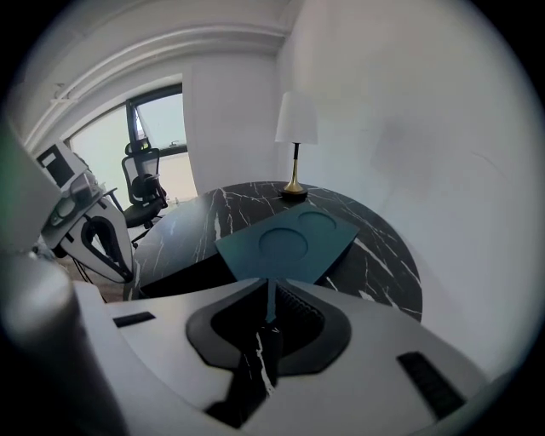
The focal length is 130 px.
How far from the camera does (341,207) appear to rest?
45.5cm

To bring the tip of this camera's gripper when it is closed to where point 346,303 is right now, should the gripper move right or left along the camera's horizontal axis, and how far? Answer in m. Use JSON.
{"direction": "right", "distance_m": 0.047}

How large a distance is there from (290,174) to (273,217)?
3.258ft

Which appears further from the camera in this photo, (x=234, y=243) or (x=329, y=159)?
(x=329, y=159)

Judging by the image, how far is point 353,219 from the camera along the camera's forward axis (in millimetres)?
389

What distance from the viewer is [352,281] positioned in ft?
0.686

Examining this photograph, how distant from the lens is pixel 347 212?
42.7 centimetres

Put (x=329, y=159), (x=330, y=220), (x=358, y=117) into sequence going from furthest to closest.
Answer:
(x=329, y=159)
(x=358, y=117)
(x=330, y=220)

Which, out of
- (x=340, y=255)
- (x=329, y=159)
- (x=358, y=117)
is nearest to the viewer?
(x=340, y=255)

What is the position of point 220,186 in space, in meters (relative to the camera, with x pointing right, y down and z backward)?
(-0.714, -0.416, -1.651)

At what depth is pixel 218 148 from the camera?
4.540 feet

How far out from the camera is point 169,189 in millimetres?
1671

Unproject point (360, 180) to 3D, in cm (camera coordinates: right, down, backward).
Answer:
(36.8, -15.8, -47.2)

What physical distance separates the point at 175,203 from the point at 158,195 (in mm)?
560

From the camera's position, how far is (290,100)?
1.077ft

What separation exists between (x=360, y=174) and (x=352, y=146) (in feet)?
0.422

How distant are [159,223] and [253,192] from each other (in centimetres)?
38.9

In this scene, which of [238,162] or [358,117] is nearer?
[358,117]

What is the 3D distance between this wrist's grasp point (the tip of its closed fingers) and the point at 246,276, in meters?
0.057

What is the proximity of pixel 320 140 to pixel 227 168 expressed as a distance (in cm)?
124.9

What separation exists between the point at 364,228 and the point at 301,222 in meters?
0.239

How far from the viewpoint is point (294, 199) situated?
0.503 metres

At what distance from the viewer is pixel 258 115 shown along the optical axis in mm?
1292

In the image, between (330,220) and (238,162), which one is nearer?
(330,220)

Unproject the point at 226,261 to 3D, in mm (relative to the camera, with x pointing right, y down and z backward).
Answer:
(-67, 62, -171)

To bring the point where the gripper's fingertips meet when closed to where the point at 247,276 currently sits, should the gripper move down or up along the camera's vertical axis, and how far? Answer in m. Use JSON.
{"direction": "down", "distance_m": 0.021}

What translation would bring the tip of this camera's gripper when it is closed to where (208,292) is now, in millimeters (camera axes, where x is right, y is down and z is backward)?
(-34, -6, 37)
